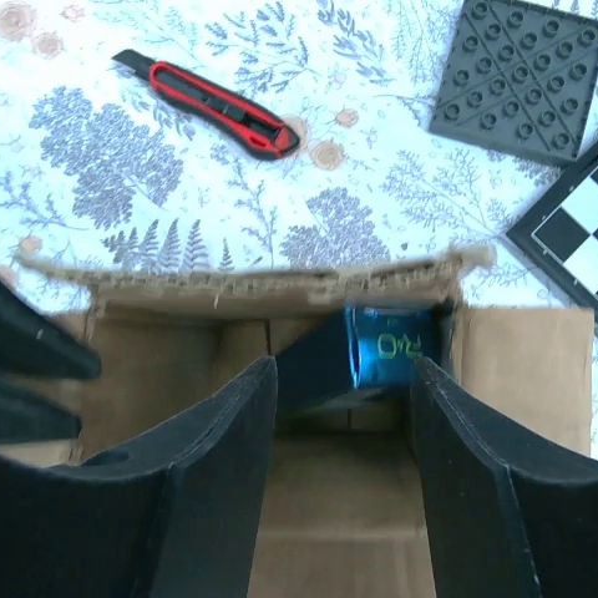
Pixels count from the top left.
(1) How much distance separates the camera from the box located at x=343, y=532, in millimeters?
Solution: 200
